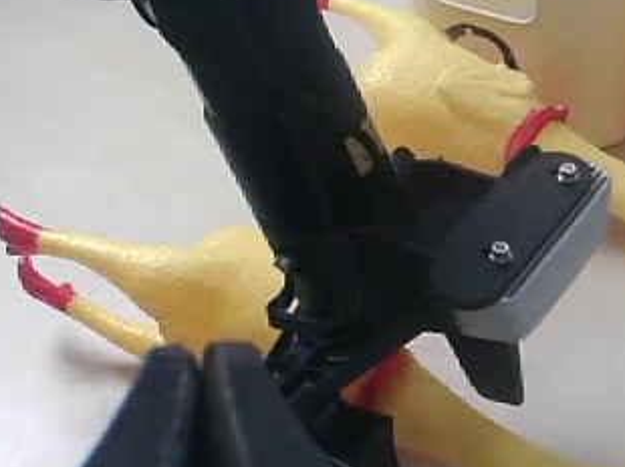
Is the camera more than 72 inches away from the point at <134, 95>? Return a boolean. False
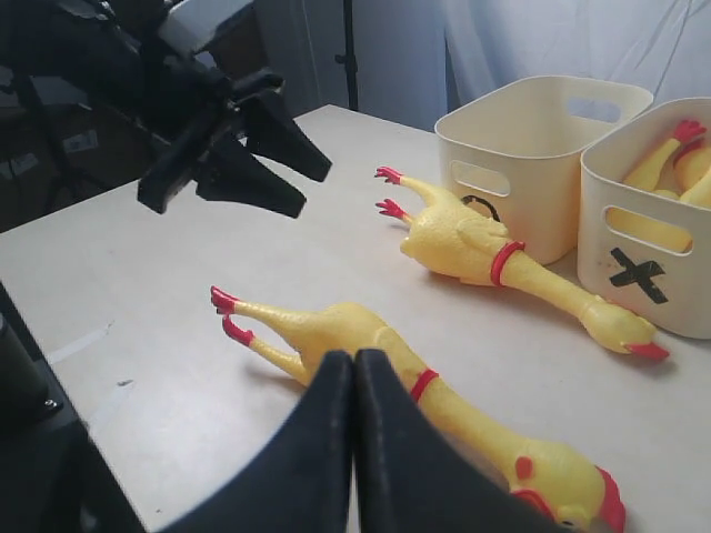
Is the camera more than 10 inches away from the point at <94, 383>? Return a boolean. True
